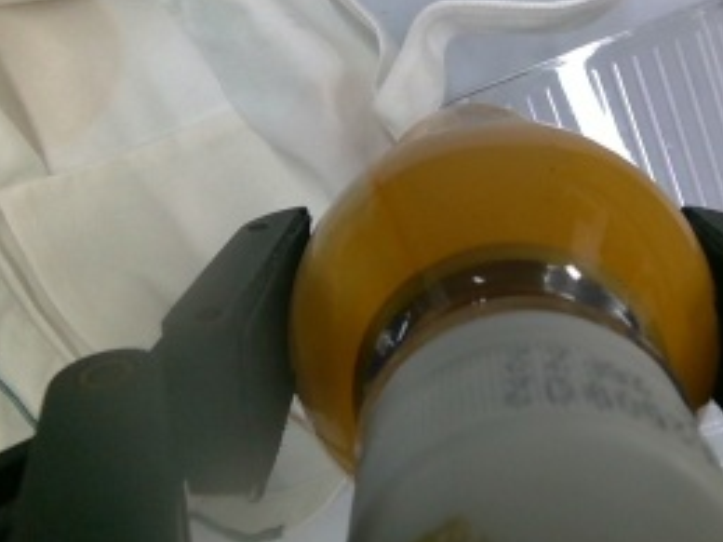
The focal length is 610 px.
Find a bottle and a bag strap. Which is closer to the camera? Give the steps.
Bottle: at (506, 328), depth ≈ 6.3 cm
Bag strap: at (411, 93), depth ≈ 21.5 cm
Comparison: 6.3 < 21.5
Closer to the camera: bottle
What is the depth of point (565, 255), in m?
0.074
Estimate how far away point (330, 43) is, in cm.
23.3
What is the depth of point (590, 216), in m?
0.077
